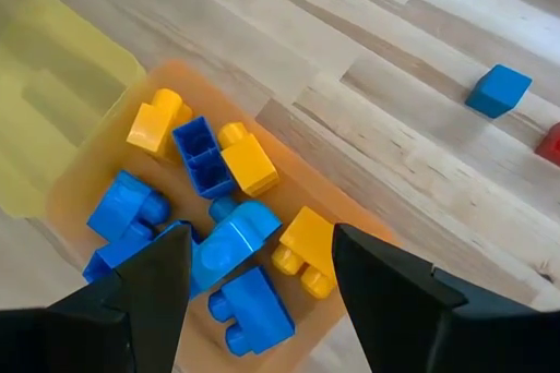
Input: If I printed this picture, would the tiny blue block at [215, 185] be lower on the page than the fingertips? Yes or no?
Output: no
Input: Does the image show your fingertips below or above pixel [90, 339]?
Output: above
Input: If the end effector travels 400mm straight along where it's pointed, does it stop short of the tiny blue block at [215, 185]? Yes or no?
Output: no
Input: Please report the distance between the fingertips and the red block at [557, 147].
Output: 321mm
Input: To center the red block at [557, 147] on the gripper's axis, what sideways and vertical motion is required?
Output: 259mm right, 24mm down
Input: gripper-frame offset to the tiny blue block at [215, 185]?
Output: 27mm left, 60mm down, 191mm forward
